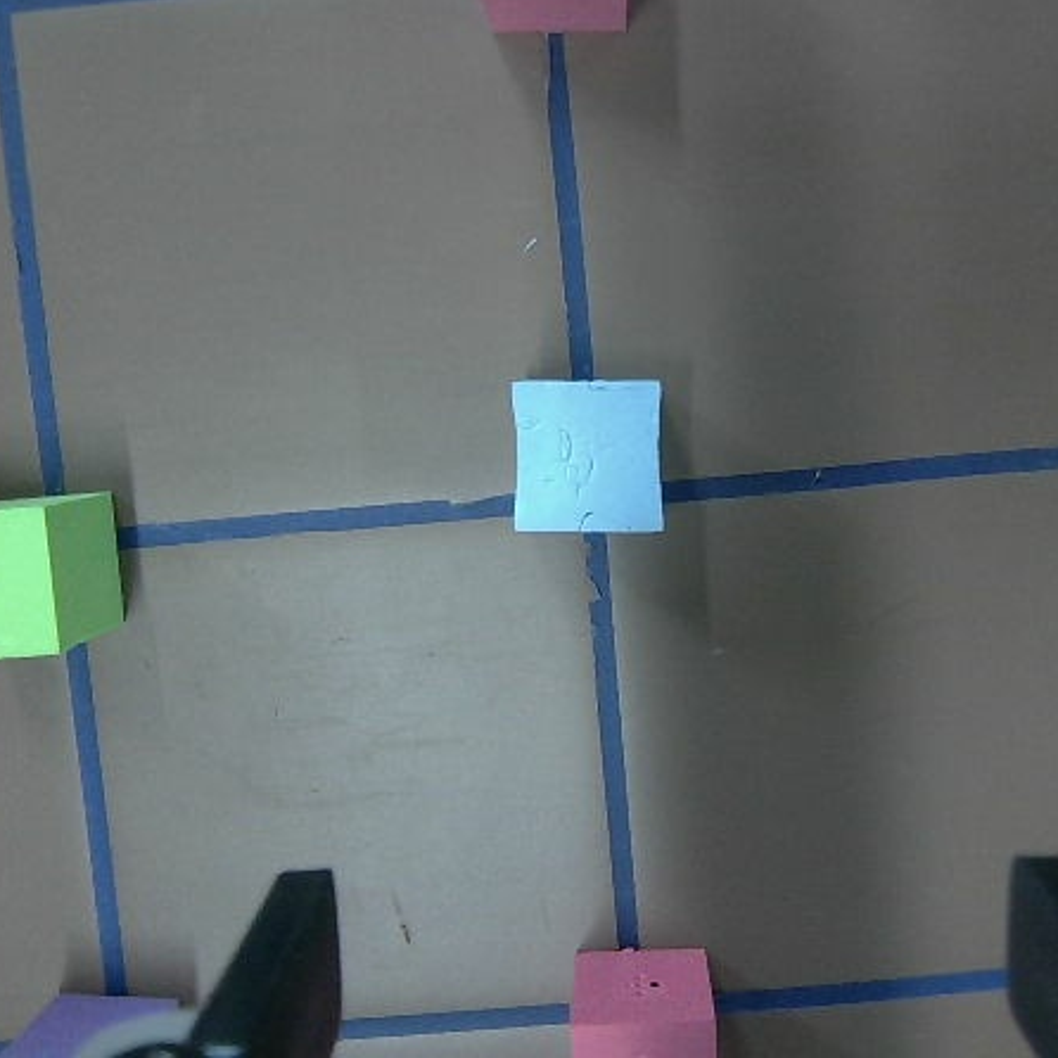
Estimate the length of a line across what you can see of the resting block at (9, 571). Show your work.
Real span ≈ 6.2 cm
Edges: (3, 501), (18, 654)
Apparent span = √((18 − 3)² + (654 − 501)²) = 154 px
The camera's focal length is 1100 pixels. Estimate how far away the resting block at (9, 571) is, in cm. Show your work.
Depth = focal length × real span ÷ apparent span = 1100 × 6.2 ÷ 154 = 44.3 cm
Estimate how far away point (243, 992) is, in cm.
11.5
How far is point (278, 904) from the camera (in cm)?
13.4
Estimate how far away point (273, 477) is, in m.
0.494
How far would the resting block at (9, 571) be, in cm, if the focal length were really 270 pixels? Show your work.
Depth = focal length × real span ÷ apparent span = 270 × 6.2 ÷ 154 = 10.9 cm
